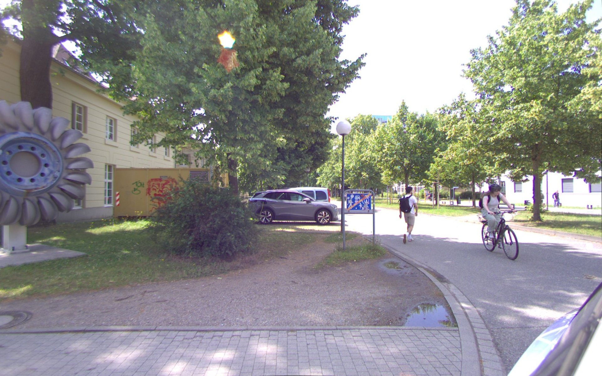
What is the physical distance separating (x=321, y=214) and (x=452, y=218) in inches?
290

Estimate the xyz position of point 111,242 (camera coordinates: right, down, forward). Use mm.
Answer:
(-4885, 1484, 8212)

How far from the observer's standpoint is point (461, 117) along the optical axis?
1495 cm

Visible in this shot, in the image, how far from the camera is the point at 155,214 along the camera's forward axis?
679 cm

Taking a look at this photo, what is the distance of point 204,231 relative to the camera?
7170 mm

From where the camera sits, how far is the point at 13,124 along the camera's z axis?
6.16 metres

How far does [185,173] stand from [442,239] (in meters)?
12.5

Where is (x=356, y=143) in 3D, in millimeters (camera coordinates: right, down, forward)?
(7642, -5084, 40053)

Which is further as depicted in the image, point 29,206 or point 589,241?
point 589,241

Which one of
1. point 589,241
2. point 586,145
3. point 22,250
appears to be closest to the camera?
point 22,250

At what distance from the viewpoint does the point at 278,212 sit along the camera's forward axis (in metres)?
14.7

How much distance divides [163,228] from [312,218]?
8685 mm

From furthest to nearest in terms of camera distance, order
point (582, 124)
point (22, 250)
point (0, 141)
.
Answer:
point (582, 124), point (22, 250), point (0, 141)

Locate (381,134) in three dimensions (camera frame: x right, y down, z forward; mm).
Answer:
(7035, -4042, 26017)

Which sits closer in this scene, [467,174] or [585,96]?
[585,96]

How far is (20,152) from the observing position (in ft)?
21.5

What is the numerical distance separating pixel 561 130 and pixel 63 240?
58.5 feet

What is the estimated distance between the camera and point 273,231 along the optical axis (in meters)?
10.9

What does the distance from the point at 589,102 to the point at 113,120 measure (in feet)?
83.8

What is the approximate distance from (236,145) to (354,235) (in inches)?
251

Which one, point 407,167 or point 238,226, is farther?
point 407,167

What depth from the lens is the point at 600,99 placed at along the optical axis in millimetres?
9227

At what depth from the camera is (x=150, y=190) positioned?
53.2 ft
